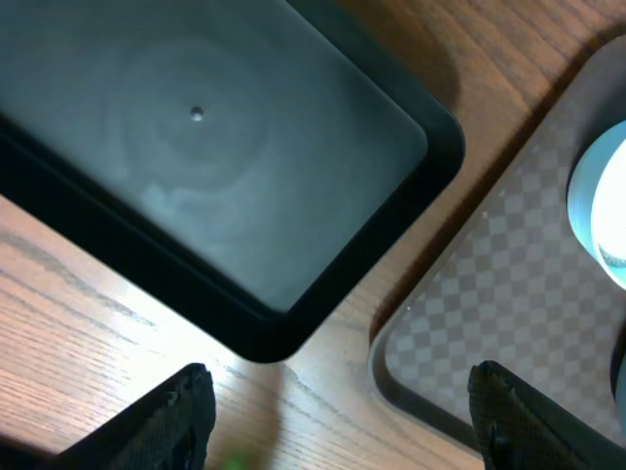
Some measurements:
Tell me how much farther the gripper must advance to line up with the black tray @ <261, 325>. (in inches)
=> ~6.5 inches
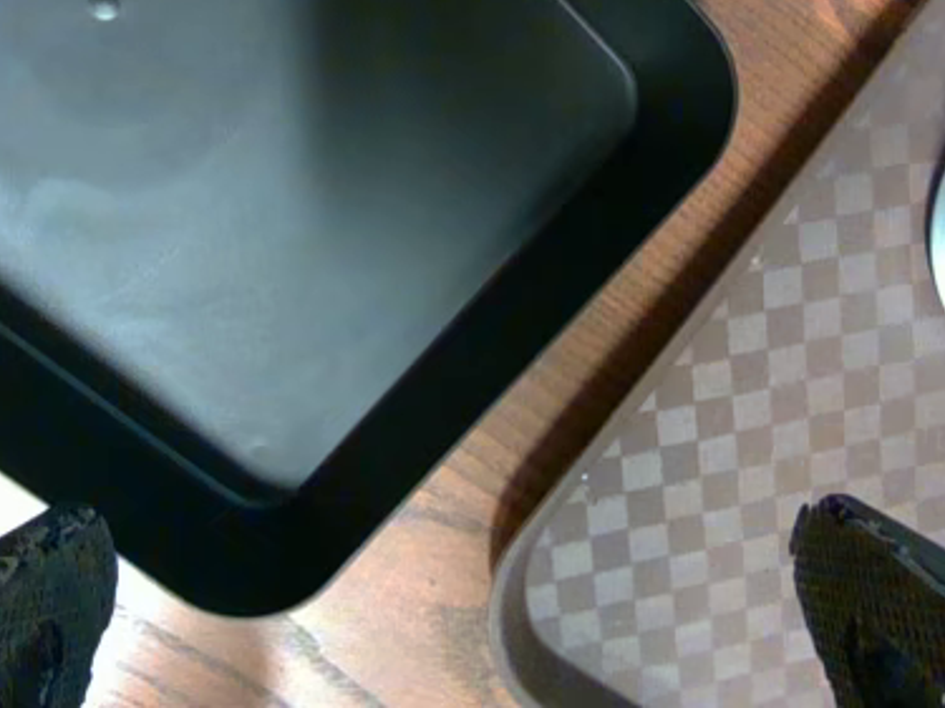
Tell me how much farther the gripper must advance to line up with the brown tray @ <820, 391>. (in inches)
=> ~5.6 inches
